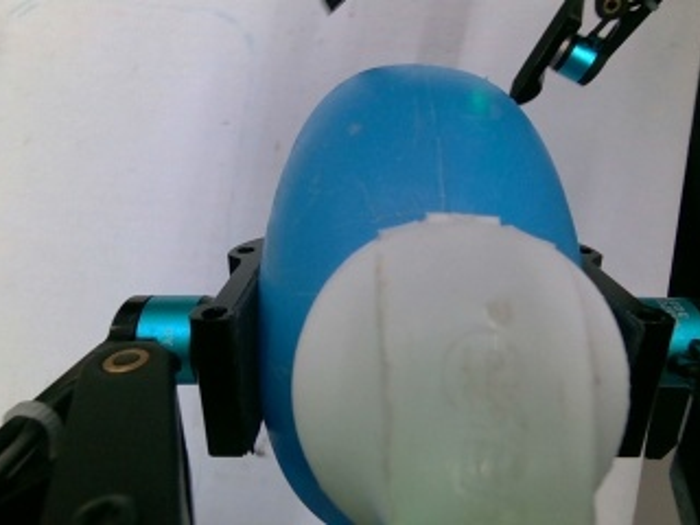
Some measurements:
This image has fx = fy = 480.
the point at (66, 193) camera distance:
13.3 inches.
the white cap at (462, 362) depth:
2.1 inches.
far object the blue bottle at (418, 187) vs the point at (134, 219):
The point at (134, 219).
the point at (158, 254) to the point at (434, 145) depth separation:
9.9 inches.
the point at (698, 243) camera range:
15.5 inches.
the point at (582, 305) distance from lens:
2.3 inches.
